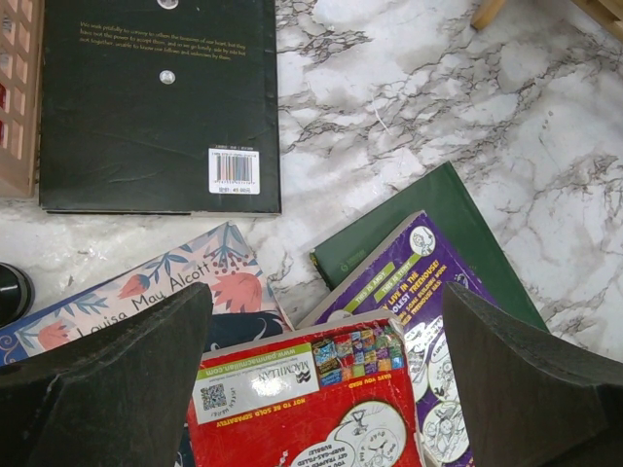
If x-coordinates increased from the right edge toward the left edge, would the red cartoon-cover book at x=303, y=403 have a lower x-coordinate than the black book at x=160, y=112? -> yes
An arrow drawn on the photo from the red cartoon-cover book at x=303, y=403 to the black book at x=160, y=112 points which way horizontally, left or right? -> left
